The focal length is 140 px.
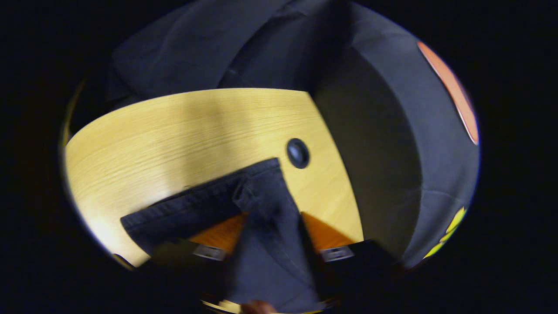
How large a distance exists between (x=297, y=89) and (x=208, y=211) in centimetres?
36.7

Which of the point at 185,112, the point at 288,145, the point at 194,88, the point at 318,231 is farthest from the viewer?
the point at 194,88

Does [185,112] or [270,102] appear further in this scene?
[270,102]

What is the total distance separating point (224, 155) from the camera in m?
0.164

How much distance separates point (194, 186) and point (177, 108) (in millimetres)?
115

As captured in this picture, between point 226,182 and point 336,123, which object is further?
point 336,123

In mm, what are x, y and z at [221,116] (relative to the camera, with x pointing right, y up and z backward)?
(-78, 68, -172)

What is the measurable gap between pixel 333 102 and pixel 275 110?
14.1 cm

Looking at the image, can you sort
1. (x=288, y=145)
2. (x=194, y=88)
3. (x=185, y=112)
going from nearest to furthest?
(x=185, y=112), (x=288, y=145), (x=194, y=88)

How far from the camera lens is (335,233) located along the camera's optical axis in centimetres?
9.0

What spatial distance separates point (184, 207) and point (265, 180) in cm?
11.0

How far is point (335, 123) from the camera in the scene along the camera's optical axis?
295 millimetres

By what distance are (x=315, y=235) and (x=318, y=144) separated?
0.230m

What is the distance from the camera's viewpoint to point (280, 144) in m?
0.224

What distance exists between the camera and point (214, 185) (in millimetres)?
144

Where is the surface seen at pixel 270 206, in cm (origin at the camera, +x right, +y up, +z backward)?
(-1.0, -7.1, -17.8)

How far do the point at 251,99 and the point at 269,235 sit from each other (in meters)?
0.236

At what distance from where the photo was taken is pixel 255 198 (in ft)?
0.550

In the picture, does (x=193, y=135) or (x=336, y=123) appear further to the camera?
(x=336, y=123)

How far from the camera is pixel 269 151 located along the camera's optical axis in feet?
0.679

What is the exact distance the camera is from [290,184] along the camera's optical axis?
217 millimetres

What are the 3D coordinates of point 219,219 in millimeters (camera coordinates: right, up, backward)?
(-66, -75, -133)

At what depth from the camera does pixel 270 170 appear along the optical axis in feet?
0.638
